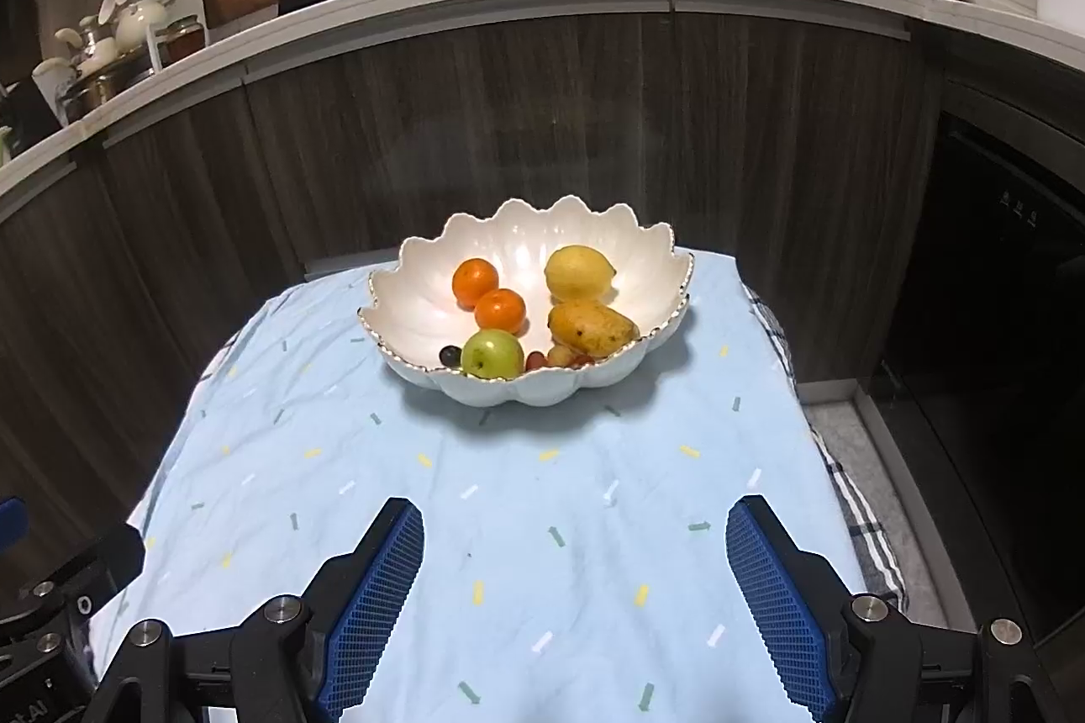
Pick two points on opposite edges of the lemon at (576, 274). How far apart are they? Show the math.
True size ≈ 6.3 cm
Opposite edges: (545, 274), (614, 274)
Size in the image = 614 − 545 = 69 px
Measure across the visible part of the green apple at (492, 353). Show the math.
True size ≈ 4.7 cm
Opposite edges: (462, 350), (523, 357)
Size in the image = √((523 − 462)² + (357 − 350)²) = 61 px
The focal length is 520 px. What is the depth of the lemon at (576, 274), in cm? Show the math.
Distance from the camera = focal length × true size / size in the image = 520 × 6.3 / 69 = 47.5 cm
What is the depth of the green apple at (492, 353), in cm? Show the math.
Distance from the camera = focal length × true size / size in the image = 520 × 4.7 / 61 = 40.1 cm
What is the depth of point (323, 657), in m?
0.063
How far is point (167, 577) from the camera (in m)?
0.275
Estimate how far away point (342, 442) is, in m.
0.384
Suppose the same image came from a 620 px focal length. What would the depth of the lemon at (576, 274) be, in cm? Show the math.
Distance from the camera = focal length × true size / size in the image = 620 × 6.3 / 69 = 56.6 cm
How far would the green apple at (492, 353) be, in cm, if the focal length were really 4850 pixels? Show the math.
Distance from the camera = focal length × true size / size in the image = 4850 × 4.7 / 61 = 373.7 cm
